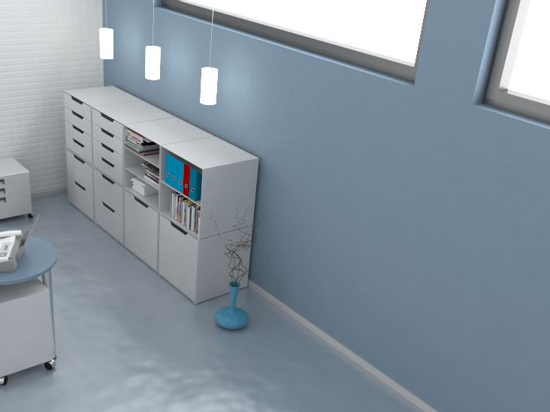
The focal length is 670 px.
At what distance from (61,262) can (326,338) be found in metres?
2.37

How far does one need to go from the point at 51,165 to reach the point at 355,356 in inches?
151

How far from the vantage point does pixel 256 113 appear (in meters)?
5.08

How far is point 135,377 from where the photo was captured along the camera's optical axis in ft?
14.3

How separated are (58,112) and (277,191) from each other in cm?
281

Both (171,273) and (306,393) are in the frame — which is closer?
(306,393)

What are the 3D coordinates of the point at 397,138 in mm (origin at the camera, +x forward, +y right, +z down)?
(4100, 748, -410)

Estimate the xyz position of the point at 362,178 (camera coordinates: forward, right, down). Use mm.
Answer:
(4381, 571, -180)

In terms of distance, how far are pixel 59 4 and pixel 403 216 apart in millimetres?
4009

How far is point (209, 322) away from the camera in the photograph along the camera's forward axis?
16.5 ft

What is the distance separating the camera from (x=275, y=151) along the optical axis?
5.00 metres

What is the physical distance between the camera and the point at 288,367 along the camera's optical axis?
462 centimetres

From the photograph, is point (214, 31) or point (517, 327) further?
point (214, 31)

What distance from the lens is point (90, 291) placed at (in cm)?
526

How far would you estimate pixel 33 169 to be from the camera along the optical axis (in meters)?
6.68

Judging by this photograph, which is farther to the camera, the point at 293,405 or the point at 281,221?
the point at 281,221

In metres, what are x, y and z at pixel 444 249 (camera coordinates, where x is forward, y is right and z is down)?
(3.99, 1.01, 0.26)

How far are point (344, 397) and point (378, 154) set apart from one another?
1.61 metres

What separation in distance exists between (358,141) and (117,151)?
235 cm

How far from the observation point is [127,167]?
569 centimetres

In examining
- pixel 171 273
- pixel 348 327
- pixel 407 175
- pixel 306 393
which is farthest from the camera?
pixel 171 273

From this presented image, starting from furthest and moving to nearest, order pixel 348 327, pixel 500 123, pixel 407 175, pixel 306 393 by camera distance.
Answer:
1. pixel 348 327
2. pixel 306 393
3. pixel 407 175
4. pixel 500 123

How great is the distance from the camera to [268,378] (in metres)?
4.48
